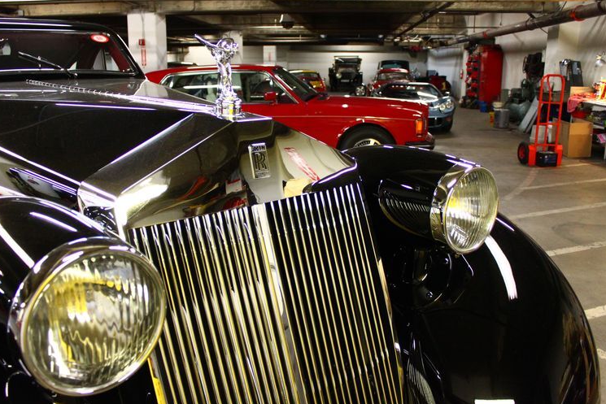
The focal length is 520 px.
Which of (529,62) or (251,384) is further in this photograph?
(529,62)

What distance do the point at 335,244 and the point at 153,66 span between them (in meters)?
14.1

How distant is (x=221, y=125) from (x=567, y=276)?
341 cm

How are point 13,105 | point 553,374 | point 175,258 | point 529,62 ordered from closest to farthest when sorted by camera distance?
point 175,258 < point 553,374 < point 13,105 < point 529,62

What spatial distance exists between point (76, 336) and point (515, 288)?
128 cm

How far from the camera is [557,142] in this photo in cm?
863

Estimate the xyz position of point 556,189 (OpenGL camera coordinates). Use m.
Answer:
(3.25, 0.16, -6.63)

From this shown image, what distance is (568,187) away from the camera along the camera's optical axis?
6.77m

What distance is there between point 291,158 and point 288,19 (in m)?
19.2

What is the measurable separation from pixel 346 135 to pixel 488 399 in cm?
625

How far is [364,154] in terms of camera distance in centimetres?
200

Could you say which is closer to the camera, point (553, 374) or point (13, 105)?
point (553, 374)

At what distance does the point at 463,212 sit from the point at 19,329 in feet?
3.97

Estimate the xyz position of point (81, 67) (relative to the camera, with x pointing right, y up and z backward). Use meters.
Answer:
(-1.18, 0.72, -2.77)

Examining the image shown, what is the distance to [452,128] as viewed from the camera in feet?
43.3

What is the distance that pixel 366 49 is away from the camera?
35431 millimetres

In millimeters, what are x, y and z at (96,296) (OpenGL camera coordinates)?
(-358, -164, -896)

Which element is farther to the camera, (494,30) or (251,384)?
(494,30)

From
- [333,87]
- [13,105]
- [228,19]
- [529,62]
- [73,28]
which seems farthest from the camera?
[333,87]

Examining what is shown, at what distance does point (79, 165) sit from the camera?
1.36 meters

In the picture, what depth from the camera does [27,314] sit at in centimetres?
80

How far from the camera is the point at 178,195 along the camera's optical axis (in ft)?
3.85

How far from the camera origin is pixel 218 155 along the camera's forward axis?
1.27 m
